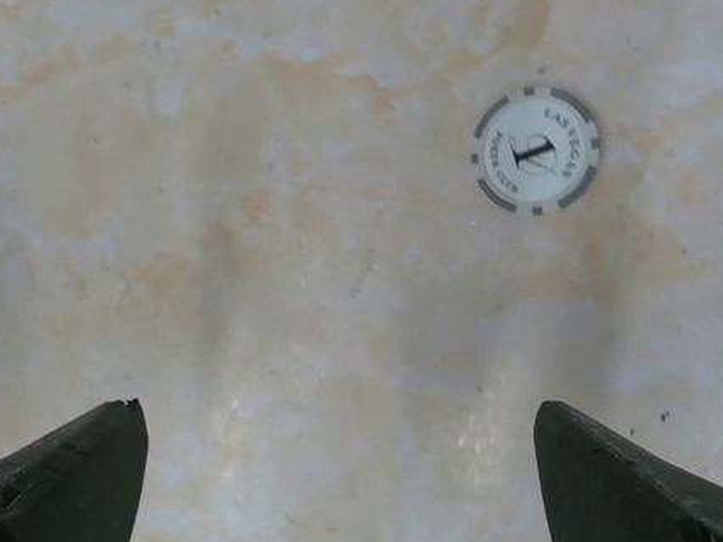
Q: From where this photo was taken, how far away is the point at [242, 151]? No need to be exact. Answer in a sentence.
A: Its depth is about 273 mm.
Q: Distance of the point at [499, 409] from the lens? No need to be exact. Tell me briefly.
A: 244 mm or so.
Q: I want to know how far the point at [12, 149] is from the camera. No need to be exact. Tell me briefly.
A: Maybe 310 mm.
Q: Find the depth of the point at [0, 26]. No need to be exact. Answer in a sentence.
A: It's 310 mm away.
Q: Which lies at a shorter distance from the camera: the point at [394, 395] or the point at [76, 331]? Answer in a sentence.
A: It's the point at [394, 395].
